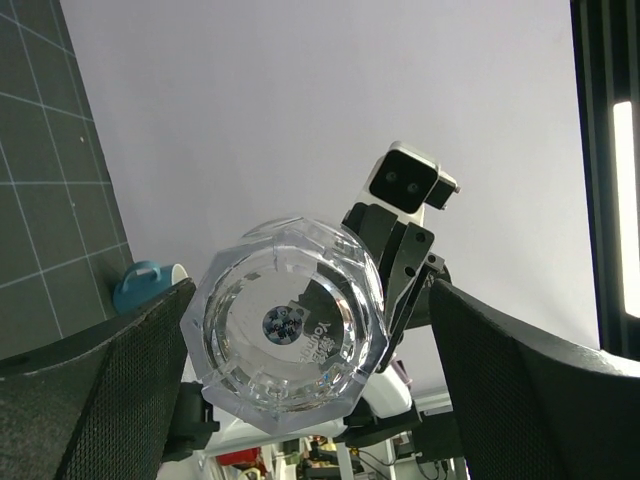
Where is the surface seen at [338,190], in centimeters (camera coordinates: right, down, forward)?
(3.5, -10.3, 78.0)

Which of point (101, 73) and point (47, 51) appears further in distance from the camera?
point (101, 73)

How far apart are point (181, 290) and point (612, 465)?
0.121 metres

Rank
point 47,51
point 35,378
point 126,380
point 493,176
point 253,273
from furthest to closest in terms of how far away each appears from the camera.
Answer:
point 493,176 > point 47,51 > point 253,273 > point 126,380 > point 35,378

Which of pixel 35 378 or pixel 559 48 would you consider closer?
pixel 35 378

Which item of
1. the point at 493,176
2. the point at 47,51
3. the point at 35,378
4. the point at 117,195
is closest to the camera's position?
the point at 35,378

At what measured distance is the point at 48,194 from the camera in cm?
51.5

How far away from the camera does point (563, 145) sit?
785 millimetres

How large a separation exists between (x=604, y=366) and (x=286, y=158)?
2.392ft

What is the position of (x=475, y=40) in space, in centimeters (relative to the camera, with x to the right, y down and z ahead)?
(29.5, -38.5, 74.2)

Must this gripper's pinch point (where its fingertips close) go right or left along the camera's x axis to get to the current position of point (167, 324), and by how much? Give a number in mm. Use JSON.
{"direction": "left", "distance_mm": 44}

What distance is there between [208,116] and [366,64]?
0.316 m

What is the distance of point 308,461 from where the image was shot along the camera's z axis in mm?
1484

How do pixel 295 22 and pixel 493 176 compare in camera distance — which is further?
pixel 493 176

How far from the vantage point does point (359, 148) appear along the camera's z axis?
768mm

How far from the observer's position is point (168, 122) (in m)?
0.740

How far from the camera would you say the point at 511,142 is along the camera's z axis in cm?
77.9

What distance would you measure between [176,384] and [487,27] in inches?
33.24

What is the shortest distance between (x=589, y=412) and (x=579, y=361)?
0.039ft

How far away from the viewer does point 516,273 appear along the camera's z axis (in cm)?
83.1

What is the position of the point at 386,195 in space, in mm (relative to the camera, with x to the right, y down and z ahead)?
(51, -36, 304)

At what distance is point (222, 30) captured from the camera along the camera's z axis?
720mm

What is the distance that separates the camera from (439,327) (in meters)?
0.139

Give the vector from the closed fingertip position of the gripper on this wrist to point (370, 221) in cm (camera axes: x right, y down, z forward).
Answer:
(3.7, -3.2, 12.1)

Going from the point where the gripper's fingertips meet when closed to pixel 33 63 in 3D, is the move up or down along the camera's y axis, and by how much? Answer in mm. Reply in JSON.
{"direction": "up", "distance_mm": 267}

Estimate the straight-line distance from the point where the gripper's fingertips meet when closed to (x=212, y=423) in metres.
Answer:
0.430
